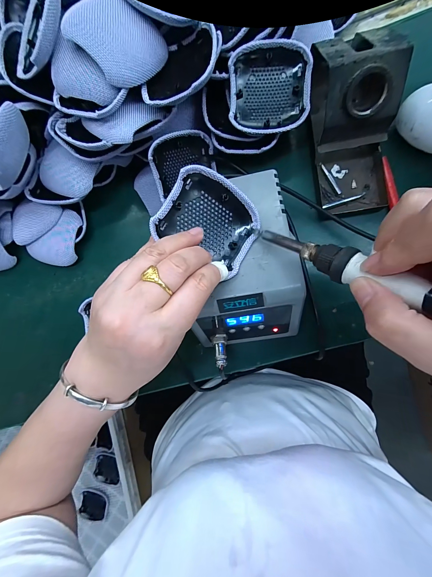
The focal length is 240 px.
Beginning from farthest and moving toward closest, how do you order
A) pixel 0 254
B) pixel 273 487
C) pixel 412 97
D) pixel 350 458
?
pixel 0 254
pixel 412 97
pixel 350 458
pixel 273 487

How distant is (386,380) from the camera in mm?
445

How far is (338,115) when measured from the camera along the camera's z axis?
0.237 m

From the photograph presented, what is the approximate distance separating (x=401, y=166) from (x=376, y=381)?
0.366 meters

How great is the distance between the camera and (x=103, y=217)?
0.339m

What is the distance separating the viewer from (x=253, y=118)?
0.260 m

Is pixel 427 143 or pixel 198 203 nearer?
pixel 198 203

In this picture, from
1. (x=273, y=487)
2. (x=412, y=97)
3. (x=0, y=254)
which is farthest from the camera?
(x=0, y=254)

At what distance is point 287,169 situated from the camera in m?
0.313

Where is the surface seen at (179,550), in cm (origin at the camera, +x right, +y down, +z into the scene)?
(-2.5, 18.2, 16.9)

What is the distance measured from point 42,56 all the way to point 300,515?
433 mm

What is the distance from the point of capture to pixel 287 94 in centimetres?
25.4

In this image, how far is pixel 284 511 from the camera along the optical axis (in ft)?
0.580

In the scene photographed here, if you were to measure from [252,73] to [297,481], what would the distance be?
37.9 centimetres

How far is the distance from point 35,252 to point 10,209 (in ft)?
0.229

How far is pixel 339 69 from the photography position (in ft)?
0.703

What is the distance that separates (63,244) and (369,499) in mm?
401

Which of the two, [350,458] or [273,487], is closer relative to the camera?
[273,487]

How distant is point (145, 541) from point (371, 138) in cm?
41.9

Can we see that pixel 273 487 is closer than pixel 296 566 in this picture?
No

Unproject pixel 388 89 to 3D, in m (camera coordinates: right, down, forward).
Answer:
(0.154, -0.177, 0.217)

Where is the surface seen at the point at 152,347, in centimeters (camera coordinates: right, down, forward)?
(-3.9, 3.6, 14.8)

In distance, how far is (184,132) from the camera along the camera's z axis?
270 mm
